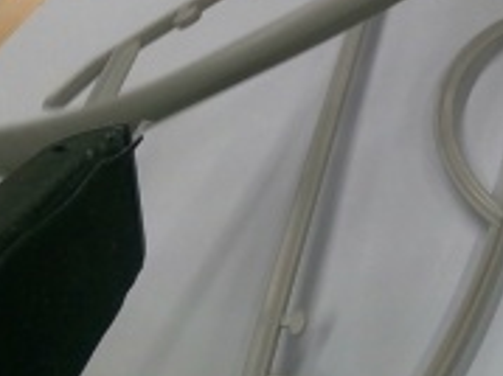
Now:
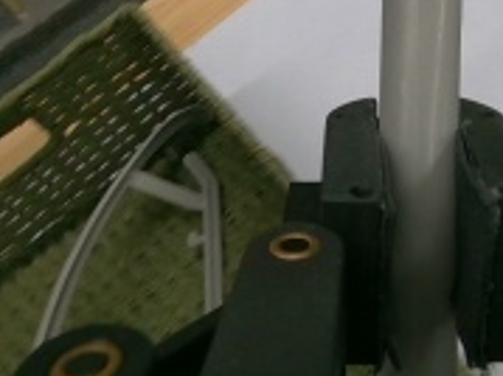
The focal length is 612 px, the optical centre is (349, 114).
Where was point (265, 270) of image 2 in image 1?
on the gripper
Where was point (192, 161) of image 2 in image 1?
out of view
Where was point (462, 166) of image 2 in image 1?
on the gripper
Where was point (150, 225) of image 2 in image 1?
out of view
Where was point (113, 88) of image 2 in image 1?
out of view
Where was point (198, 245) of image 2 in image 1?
out of view
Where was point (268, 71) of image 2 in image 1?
out of view
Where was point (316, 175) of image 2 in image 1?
out of view
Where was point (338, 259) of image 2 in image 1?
on the gripper
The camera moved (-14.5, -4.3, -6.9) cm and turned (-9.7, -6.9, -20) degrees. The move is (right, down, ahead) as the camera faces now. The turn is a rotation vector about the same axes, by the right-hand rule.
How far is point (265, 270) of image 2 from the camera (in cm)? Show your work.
In image 1: it moves with the camera, so can't triangulate
Estimated depth ≈ 6.8 cm
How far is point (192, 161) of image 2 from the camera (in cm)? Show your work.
In image 1: out of view, so can't triangulate
Estimated depth ≈ 39.9 cm
